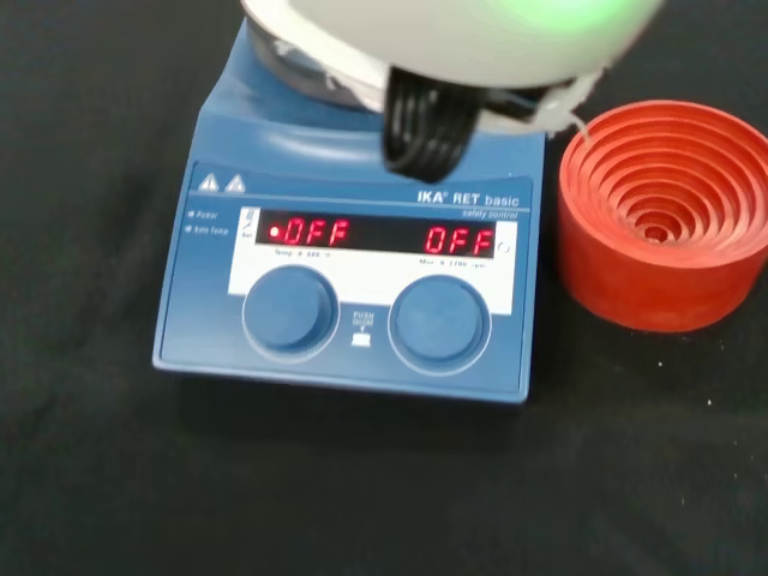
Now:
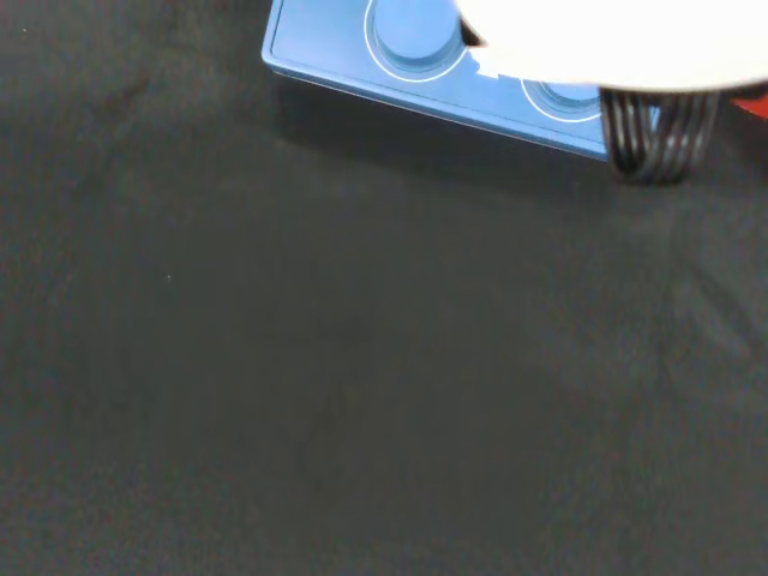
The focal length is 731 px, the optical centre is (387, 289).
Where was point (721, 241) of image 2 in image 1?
[622, 465]
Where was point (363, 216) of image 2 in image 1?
[265, 498]
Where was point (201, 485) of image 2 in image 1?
out of view
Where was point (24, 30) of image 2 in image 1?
out of view
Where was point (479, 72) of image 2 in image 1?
[353, 343]
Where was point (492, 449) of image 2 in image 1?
out of view
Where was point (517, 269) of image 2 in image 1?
[424, 528]
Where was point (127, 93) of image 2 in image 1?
[37, 413]
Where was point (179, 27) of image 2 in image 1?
[87, 342]
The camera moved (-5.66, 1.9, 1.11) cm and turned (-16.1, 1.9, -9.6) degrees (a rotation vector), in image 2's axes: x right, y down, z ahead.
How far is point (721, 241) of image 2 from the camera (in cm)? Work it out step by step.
Same point in image 1: (622, 465)
Lens distortion: small
Corrected for the turn = (622, 465) rotated by (16.1, -1.9, 9.6) degrees = (574, 289)
Parallax in x = 574 - 721 = -147 px
Pixels from centre = 574 - 387 = 187 px
Depth = (focal length · move right - pixels from centre · move ahead) / parallax = (731 · (-5.66) - 187 · 1.11) / (-147) = (-4137.46 - 207.57) / (-147) = -4345.03 / (-147) = 29.6 cm
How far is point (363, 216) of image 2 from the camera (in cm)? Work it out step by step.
Same point in image 1: (265, 498)
Lens distortion: small
Corrected for the turn = (265, 498) rotated by (16.1, -1.9, 9.6) degrees = (229, 264)
Parallax in x = 229 - 363 = -134 px
Pixels from centre = 229 - 387 = -158 px
Depth = (focal length · move right - pixels from centre · move ahead) / parallax = (731 · (-5.66) - (-158) · 1.11) / (-134) = (-4137.46 - (-175.38)) / (-134) = -3962.08 / (-134) = 29.6 cm
